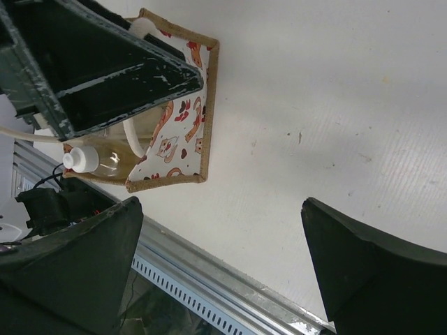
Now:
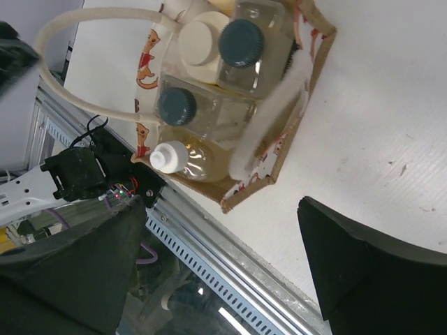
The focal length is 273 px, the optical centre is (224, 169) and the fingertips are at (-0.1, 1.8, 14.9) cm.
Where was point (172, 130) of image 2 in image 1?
[87, 140]
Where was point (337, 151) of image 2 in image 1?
[246, 137]
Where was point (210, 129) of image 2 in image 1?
[108, 129]
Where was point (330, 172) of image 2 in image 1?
[246, 157]
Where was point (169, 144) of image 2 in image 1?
[79, 147]
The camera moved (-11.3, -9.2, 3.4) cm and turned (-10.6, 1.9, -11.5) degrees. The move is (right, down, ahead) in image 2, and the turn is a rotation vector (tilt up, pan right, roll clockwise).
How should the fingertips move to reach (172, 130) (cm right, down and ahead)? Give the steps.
In image 1: (87, 140)
Lens distortion: small
Without the rotation = (87, 140) rotated by (10.6, -1.9, 11.5) degrees = (83, 57)
Shift in x = 83 − 172 = -89 px
Pixels from centre = 83 − 224 = -141 px
Depth = (focal length × move right − pixels from centre × move ahead) / shift = (273 × (-11.3) − (-141) × 3.4) / (-89) = (-3084.9 − (-479.4)) / (-89) = -2605.5 / (-89) = 29.3 cm
Right of the camera = (x − centre x) × depth / focal length = (172 − 224) × 29.3 / 273 = -5.6 cm
Down from the camera = (y − centre y) × depth / focal length = (130 − 169) × 29.3 / 273 = -4.2 cm
From the fingertips = (right, down, depth) − fingertips = (-5.6, -4.2, 29.3) − (-0.1, 1.8, 14.9) = (-5.5, -6.0, 14.4) cm
If I closed now, would that point be between the fingertips? no
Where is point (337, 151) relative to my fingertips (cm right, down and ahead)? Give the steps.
In image 1: (246, 137)
Lens distortion: small
Without the rotation = (246, 137) rotated by (10.6, -1.9, 11.5) degrees = (249, 89)
Shift in x = 249 − 337 = -88 px
Pixels from centre = 249 − 224 = 25 px
Depth = (focal length × move right − pixels from centre × move ahead) / shift = (273 × (-11.3) − 25 × 3.4) / (-88) = (-3084.9 − 85) / (-88) = -3169.9 / (-88) = 36.0 cm
Right of the camera ≈ 15.0 cm
Down from the camera ≈ -2.3 cm
From the fingertips = (right, down, depth) − fingertips = (15.0, -2.3, 36.0) − (-0.1, 1.8, 14.9) = (15.1, -4.1, 21.1) cm
If I closed now, would that point be between the fingertips? no
